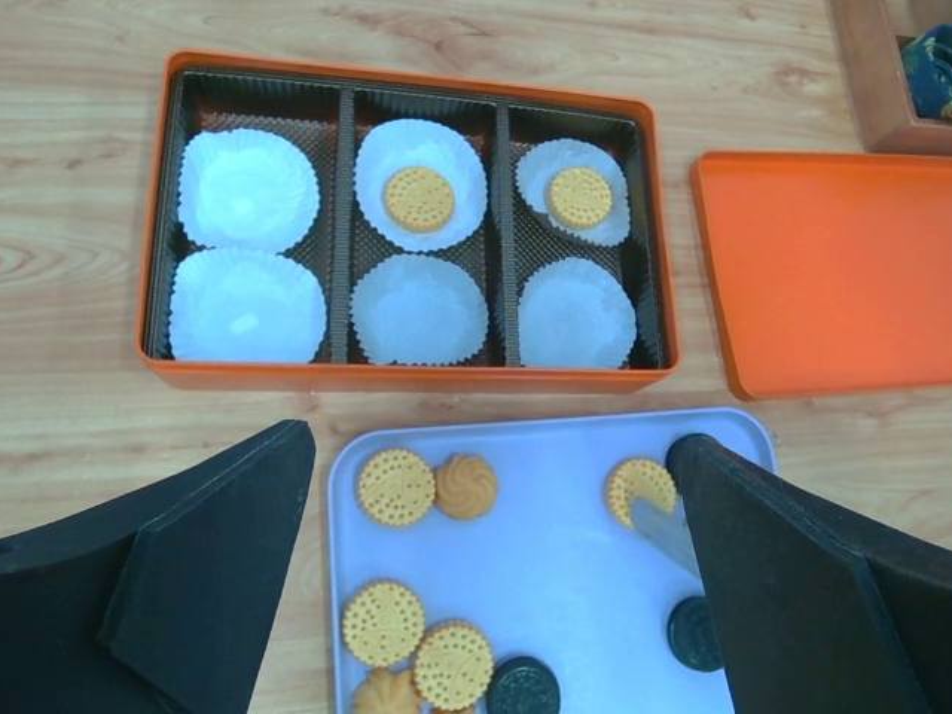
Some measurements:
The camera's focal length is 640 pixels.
Which do the jaws come closer to, the golden cookie seen at [381, 621] or the orange box seen at [320, 103]?
=> the golden cookie
Is 0.41 meters more than the distance from the fingertips to the round black cookie seen at [518, 677]? Write 1 for yes and 0 for no.
=> 1
